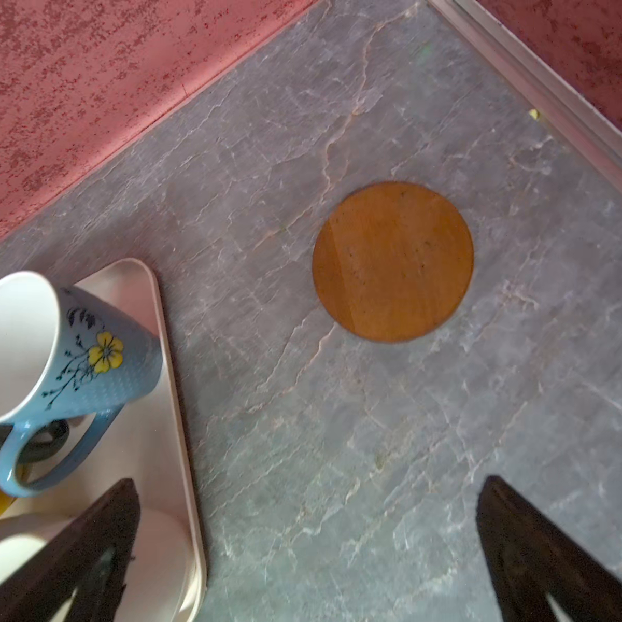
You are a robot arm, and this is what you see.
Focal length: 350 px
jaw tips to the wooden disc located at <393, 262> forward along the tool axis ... 167 mm
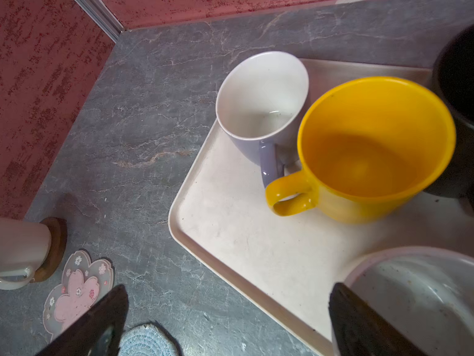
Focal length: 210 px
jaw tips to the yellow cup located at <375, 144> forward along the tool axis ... 113 mm
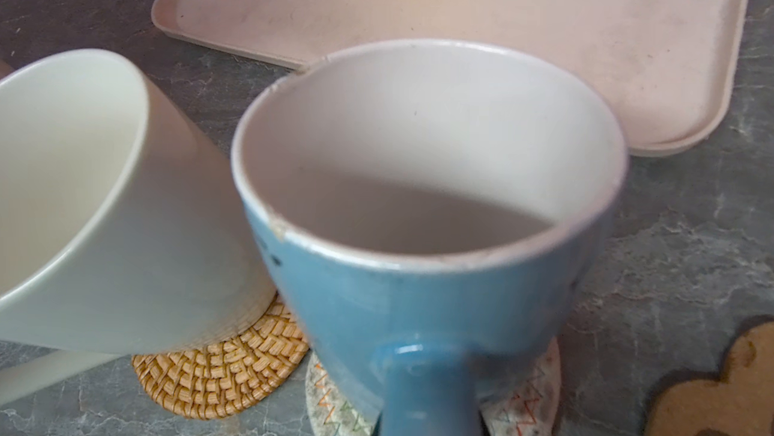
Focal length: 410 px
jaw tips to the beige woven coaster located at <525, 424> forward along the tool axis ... 39 mm
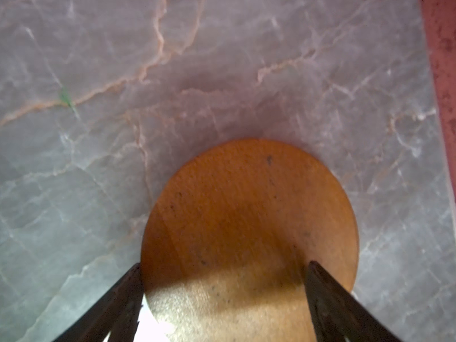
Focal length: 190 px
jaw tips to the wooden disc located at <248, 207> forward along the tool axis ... 10 mm
